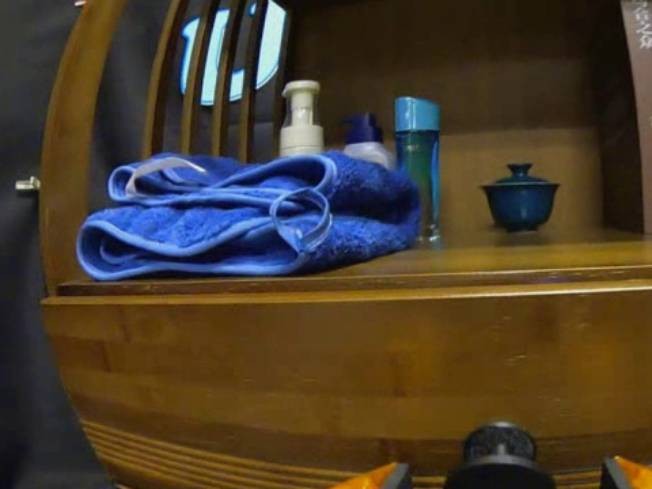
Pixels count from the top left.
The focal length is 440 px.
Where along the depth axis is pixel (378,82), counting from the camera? around 50.4 cm
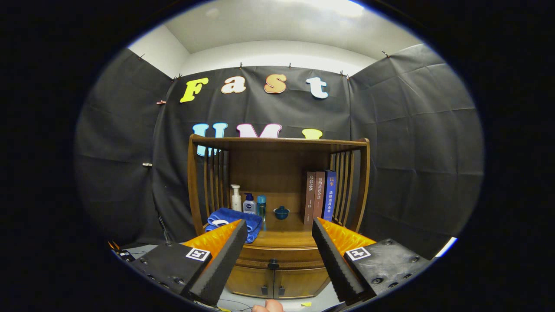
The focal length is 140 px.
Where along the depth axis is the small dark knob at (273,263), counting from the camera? around 34.7 cm
